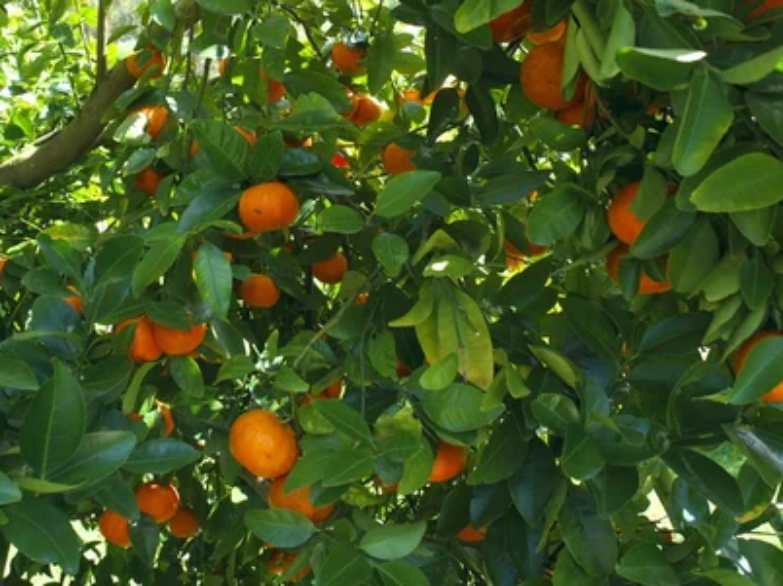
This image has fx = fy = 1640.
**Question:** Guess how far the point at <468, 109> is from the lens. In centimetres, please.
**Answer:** It's 149 centimeters away.

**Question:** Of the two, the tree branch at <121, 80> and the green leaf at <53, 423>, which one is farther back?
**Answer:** The tree branch, I'd say.

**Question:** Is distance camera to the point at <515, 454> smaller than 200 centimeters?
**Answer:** Yes

